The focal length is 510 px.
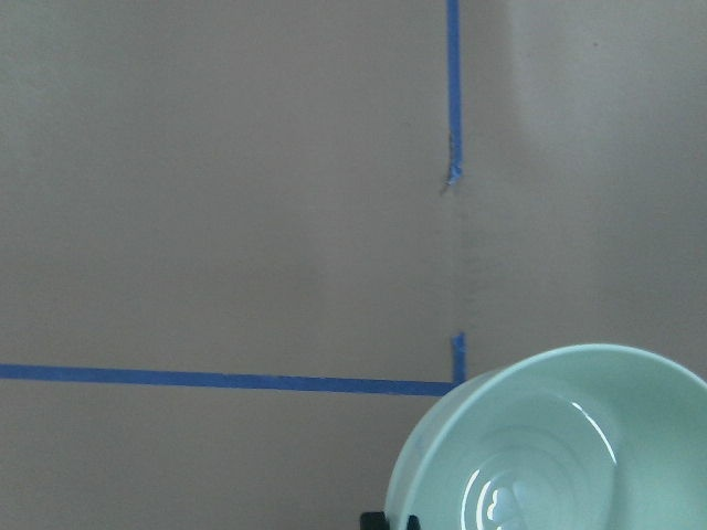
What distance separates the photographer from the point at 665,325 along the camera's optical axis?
39.0cm

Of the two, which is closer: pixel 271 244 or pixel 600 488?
pixel 600 488

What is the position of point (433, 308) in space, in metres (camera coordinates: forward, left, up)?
(0.389, -0.060, -0.031)

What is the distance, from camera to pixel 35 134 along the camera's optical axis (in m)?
0.404

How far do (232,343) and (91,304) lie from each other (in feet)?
0.361

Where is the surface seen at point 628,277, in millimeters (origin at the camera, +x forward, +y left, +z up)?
(396, -211, -7)

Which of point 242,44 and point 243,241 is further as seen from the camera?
point 242,44

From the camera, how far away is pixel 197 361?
0.377 metres

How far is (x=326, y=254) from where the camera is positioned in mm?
395

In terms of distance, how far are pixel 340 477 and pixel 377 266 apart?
15.5 centimetres

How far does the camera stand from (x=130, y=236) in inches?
15.43

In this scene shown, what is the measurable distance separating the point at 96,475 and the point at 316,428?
157mm

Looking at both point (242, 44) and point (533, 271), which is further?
point (242, 44)

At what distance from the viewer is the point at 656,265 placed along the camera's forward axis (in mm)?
398

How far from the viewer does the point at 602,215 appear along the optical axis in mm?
405

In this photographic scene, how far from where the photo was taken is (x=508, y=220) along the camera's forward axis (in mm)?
403

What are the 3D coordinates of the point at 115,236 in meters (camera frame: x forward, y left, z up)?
(0.392, 0.182, 0.024)

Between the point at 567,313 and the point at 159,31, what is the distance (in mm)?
398

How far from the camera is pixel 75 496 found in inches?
14.08

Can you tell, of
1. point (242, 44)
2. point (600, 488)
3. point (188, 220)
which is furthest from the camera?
point (242, 44)

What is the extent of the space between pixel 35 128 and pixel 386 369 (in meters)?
0.332

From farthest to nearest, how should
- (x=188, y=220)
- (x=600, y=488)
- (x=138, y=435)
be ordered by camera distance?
1. (x=188, y=220)
2. (x=138, y=435)
3. (x=600, y=488)

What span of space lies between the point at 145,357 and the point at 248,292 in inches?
3.44
